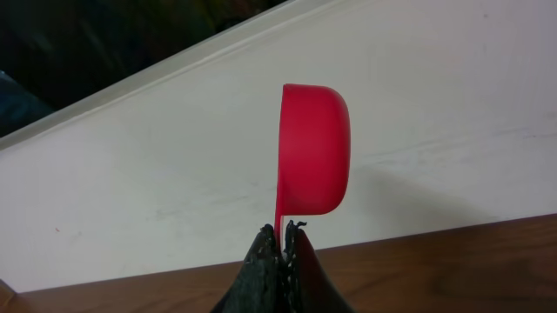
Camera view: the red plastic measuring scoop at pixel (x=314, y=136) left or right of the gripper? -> For the red plastic measuring scoop at pixel (x=314, y=136), it's right.
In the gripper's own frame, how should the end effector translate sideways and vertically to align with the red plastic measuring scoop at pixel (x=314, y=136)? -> The in-plane displacement from the gripper axis to the red plastic measuring scoop at pixel (x=314, y=136) amounts to 1.3 centimeters to the right and 3.8 centimeters up.
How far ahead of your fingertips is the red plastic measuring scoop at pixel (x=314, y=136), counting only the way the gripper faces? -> 1.6 centimeters in the pointing direction.
